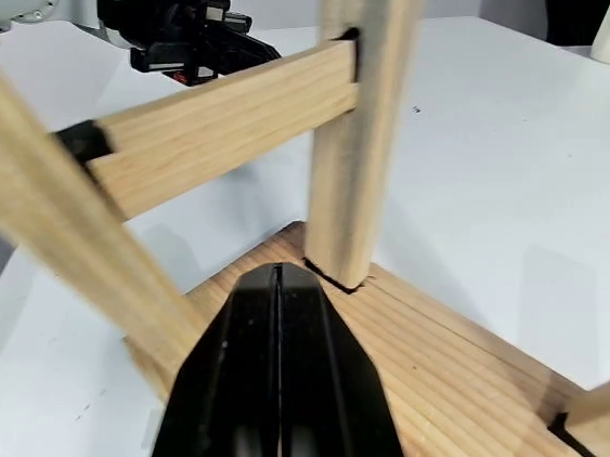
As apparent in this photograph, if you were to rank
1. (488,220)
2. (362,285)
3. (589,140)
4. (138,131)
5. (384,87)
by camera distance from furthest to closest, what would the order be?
(589,140)
(488,220)
(362,285)
(384,87)
(138,131)

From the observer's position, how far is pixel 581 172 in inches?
12.62

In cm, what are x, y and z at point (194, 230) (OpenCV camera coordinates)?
(-8.9, 0.1, 26.0)

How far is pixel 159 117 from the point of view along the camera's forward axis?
9.4 cm

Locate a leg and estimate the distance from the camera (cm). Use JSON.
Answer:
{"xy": [361, 138], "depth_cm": 14.7}

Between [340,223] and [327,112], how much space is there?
6.1 centimetres

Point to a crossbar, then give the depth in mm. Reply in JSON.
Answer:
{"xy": [222, 121], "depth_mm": 107}

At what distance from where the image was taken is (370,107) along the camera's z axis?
0.139 m

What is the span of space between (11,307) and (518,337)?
12.30 inches

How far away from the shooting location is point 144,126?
92 mm

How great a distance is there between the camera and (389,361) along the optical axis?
0.534 feet

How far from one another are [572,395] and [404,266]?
107mm

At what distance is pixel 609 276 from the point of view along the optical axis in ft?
0.732

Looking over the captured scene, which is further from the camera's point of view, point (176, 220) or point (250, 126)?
point (176, 220)

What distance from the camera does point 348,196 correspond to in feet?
0.539

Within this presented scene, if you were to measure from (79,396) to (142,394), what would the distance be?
0.033 m

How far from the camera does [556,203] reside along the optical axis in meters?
0.283

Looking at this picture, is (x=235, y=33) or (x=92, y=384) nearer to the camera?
(x=92, y=384)

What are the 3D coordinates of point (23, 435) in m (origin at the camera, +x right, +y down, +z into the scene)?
(-0.138, 0.101, 0.145)
